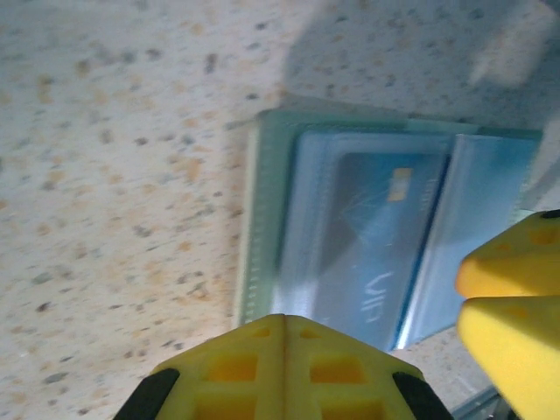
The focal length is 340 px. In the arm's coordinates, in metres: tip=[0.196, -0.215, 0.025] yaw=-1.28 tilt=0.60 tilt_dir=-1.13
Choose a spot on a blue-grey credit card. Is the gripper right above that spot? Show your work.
Blue-grey credit card: at (360, 212)
Spot straight below the gripper: (254, 302)
Gap right in the image ~ 0.026 m
Gap up in the image ~ 0.030 m
Image right, in the arm's axes = (cos(yaw), sin(yaw)) = (cos(-1.28), sin(-1.28)) = (0.287, -0.958)
Image up, in the arm's axes = (-sin(yaw), cos(yaw)) = (0.958, 0.287)
Move = gap right * image right + gap up * image up = 0.026 * (0.287, -0.958) + 0.030 * (0.958, 0.287) = (0.036, -0.016) m
Goal = tip + move = (0.196, -0.215) + (0.036, -0.016) = (0.232, -0.231) m
Distance to move = sqrt(0.036**2 + (-0.016)**2) = 0.039 m
Lined up (within 0.02 m)? 0.039 >= 0.02, so no
